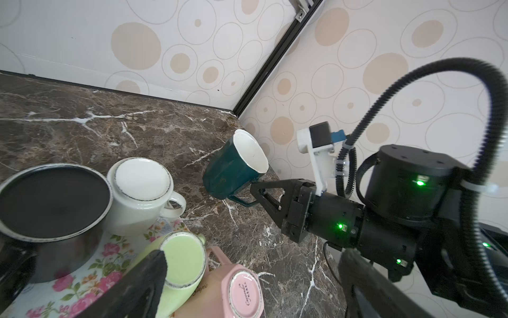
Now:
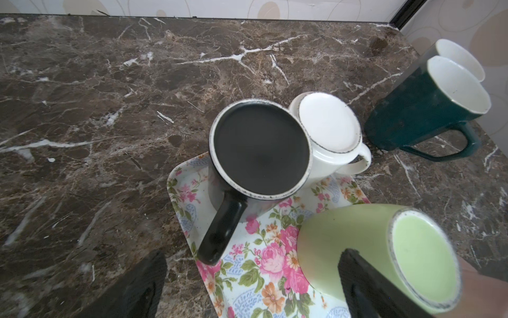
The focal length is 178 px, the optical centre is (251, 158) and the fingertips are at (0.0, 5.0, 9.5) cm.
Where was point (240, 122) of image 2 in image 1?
[39, 182]
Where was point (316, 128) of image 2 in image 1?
[130, 184]
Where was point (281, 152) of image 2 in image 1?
[80, 203]
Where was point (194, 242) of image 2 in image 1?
out of view
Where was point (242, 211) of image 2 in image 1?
[28, 258]
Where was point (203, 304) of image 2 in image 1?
out of view
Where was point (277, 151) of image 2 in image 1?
[75, 203]
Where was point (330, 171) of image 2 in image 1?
[148, 215]
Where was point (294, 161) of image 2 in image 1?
[92, 209]
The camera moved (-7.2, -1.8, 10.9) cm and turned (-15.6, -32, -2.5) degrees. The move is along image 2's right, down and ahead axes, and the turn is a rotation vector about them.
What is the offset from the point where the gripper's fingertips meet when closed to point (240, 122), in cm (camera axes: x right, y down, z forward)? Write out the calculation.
In image 1: (39, 182)
Lens distortion: small
Without the rotation = (39, 182) rotated by (15.6, 32, 2.5) degrees = (193, 128)
Shift in x = 193 - 240 = -47 px
Pixels from centre = 193 - 251 = -58 px
Depth = (focal length * move right - pixels from centre * move ahead) / shift = (178 * (-7.2) - (-58) * 10.9) / (-47) = (-1281.6 - (-632.2)) / (-47) = -649.4 / (-47) = 13.8 cm
Right of the camera: about -0.9 cm
Down from the camera: about -2.6 cm
Offset = (right, down, depth) - fingertips = (-0.9, -2.6, 13.8) - (0.0, 5.0, 9.5) = (-0.9, -7.6, 4.3) cm
Is that point where the fingertips would close? no
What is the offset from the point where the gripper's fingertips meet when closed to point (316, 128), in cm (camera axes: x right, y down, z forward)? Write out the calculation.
In image 1: (130, 184)
Lens distortion: small
Without the rotation = (130, 184) rotated by (15.6, 32, 2.5) degrees = (245, 131)
Shift in x = 245 - 316 = -71 px
Pixels from centre = 245 - 251 = -6 px
Depth = (focal length * move right - pixels from centre * move ahead) / shift = (178 * (-7.2) - (-6) * 10.9) / (-71) = (-1281.6 - (-65.4)) / (-71) = -1216.2 / (-71) = 17.1 cm
Right of the camera: about 6.1 cm
Down from the camera: about -2.6 cm
Offset = (right, down, depth) - fingertips = (6.1, -2.6, 17.1) - (0.0, 5.0, 9.5) = (6.1, -7.6, 7.6) cm
Is that point where the fingertips would close? no
